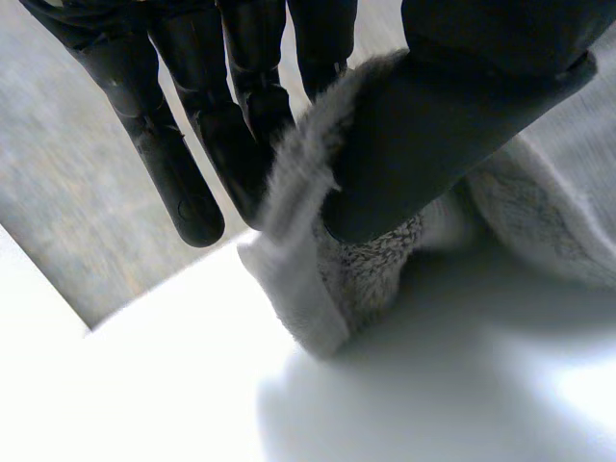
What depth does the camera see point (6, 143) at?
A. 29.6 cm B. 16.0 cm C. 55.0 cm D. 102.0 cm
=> C
